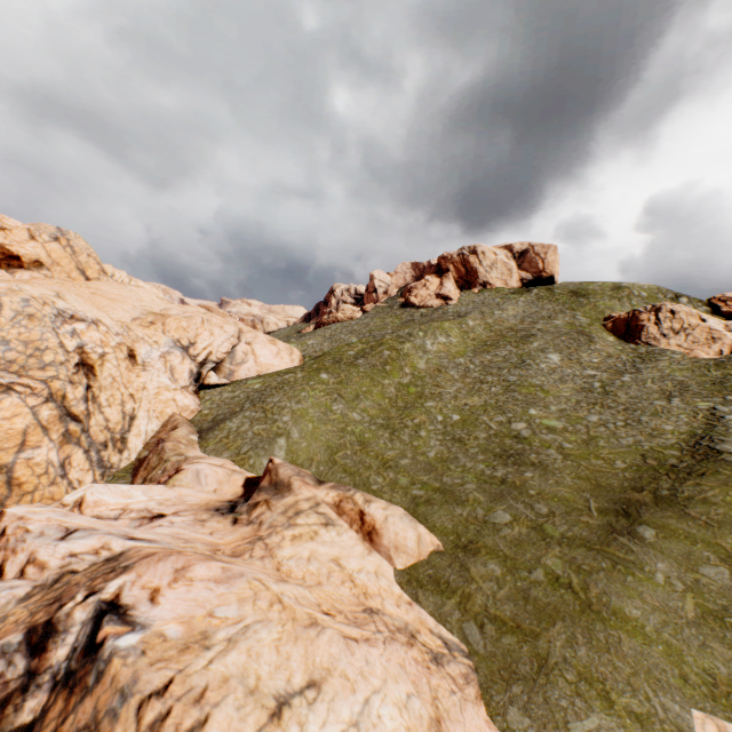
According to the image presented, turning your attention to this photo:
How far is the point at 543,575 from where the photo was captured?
15781 millimetres

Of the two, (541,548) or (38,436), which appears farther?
(38,436)

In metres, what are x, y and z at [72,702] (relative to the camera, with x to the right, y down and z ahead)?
(-5.76, 6.61, 7.19)

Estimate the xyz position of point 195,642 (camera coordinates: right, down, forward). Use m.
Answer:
(-3.72, 6.00, 7.95)

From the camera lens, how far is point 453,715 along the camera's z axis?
9867mm

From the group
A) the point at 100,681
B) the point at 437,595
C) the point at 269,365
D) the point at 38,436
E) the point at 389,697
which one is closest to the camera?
the point at 100,681

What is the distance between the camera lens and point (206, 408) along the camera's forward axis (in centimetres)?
3588

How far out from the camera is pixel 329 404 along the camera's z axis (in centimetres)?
3494

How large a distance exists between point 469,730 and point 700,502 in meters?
17.2

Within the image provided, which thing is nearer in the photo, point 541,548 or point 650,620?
point 650,620

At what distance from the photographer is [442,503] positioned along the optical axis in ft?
74.0

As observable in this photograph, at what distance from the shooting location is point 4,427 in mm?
20797

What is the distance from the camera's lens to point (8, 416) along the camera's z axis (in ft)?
68.8

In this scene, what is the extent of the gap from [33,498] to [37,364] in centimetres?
807

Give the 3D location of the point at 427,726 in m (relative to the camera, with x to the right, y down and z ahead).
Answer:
(1.43, 8.45, 8.57)

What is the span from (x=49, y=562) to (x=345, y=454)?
19782 millimetres

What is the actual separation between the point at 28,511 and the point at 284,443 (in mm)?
16790

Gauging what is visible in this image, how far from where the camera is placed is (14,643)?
8.14m

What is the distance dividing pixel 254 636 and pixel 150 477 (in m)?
20.4

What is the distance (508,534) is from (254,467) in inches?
668

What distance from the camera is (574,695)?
36.7 ft

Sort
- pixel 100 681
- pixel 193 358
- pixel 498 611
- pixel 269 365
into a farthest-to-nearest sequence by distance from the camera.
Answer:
pixel 269 365 → pixel 193 358 → pixel 498 611 → pixel 100 681

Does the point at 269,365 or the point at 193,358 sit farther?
the point at 269,365
